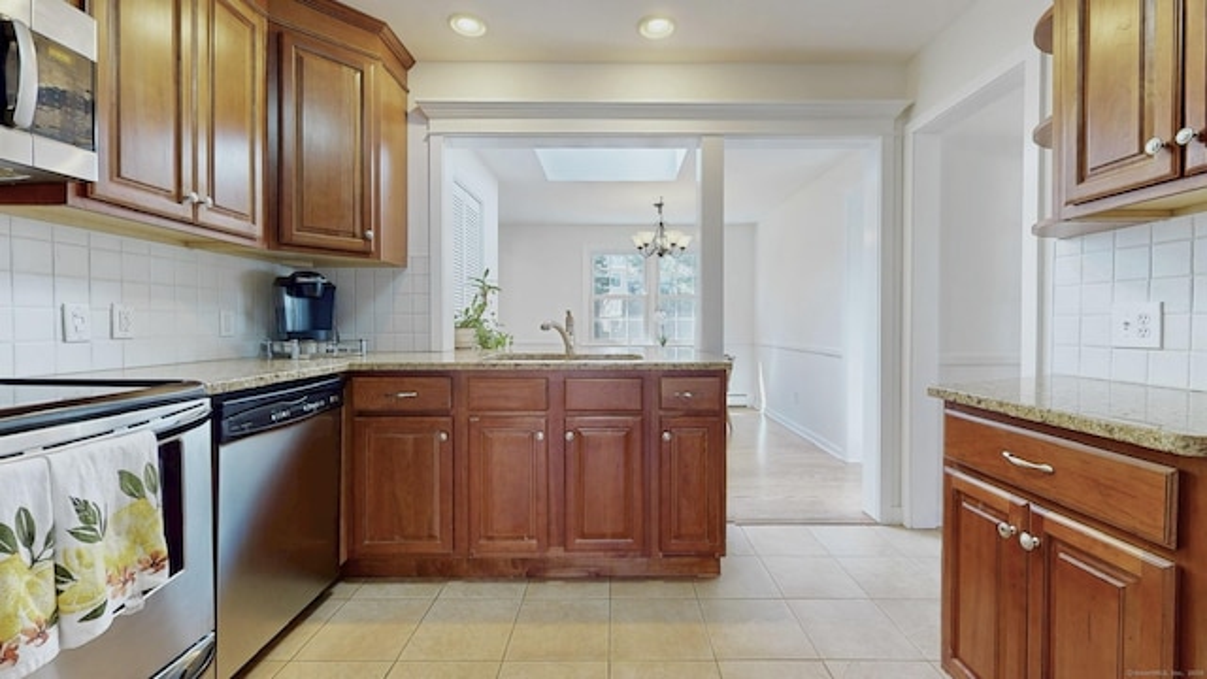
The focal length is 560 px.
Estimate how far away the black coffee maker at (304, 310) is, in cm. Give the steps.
Opposite edges: (304, 271), (304, 340)
Physical size ≈ 30.7 cm
Apparent size = 340 - 271 = 69 px
Depth = focal length × physical size / apparent size = 560 × 30.7 / 69 = 249.2 cm
